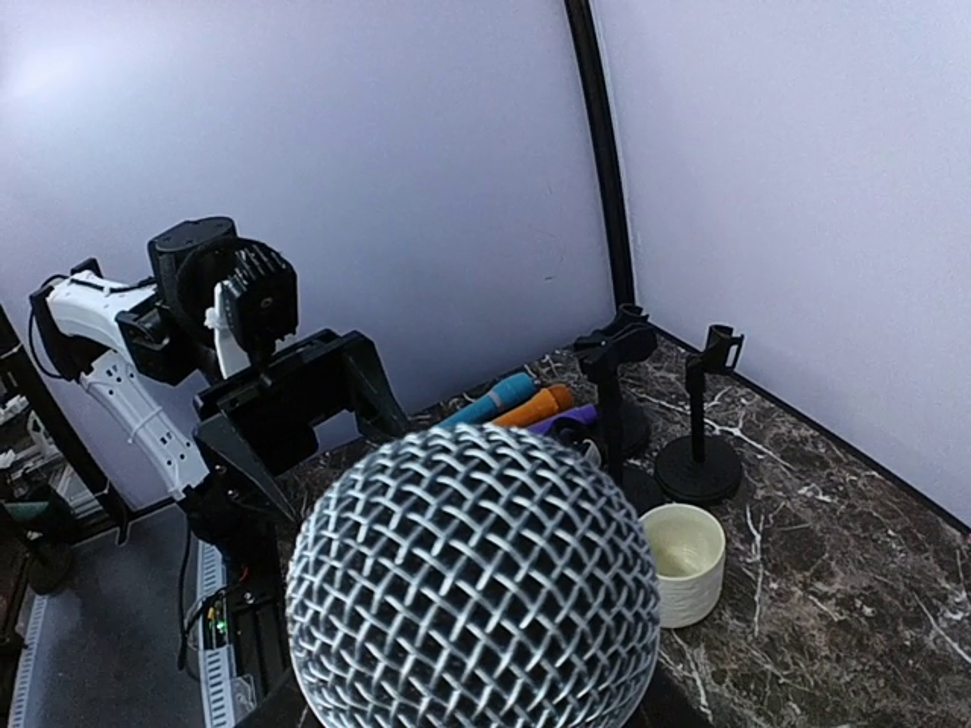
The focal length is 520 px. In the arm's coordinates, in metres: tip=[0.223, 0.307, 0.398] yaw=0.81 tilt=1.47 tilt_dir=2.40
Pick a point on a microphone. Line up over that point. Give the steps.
Microphone: at (474, 580)
Spot straight below the gripper: (473, 629)
Gap right in the image ~ 0.007 m
Gap up in the image ~ -0.012 m, after correcting for the viewing angle (in raw pixels, the point is above the landing spot)
Image right, in the arm's axes = (cos(yaw), sin(yaw)) = (cos(0.81), sin(0.81)) = (0.689, 0.724)
Image up, in the arm's axes = (-sin(yaw), cos(yaw)) = (-0.724, 0.689)
Move = gap right * image right + gap up * image up = 0.007 * (0.689, 0.724) + (-0.012) * (-0.724, 0.689) = (0.014, -0.003) m
New position = tip + move = (0.223, 0.307) + (0.014, -0.003) = (0.237, 0.304) m
Distance to move = sqrt(0.014**2 + (-0.003)**2) = 0.014 m
Lined up to begin with (within 0.02 m)? 0.014 < 0.02, so yes
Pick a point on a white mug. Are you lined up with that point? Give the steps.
White mug: at (686, 537)
Spot straight below the gripper: (473, 629)
Gap right in the image ~ 0.143 m
Gap up in the image ~ 0.252 m
Image right, in the arm's axes = (cos(yaw), sin(yaw)) = (cos(0.81), sin(0.81)) = (0.689, 0.724)
Image up, in the arm's axes = (-sin(yaw), cos(yaw)) = (-0.724, 0.689)
Move = gap right * image right + gap up * image up = 0.143 * (0.689, 0.724) + 0.252 * (-0.724, 0.689) = (-0.084, 0.277) m
New position = tip + move = (0.223, 0.307) + (-0.084, 0.277) = (0.139, 0.584) m
Distance to move = sqrt((-0.084)**2 + 0.277**2) = 0.289 m
Lined up (within 0.02 m)? 0.289 >= 0.02, so no
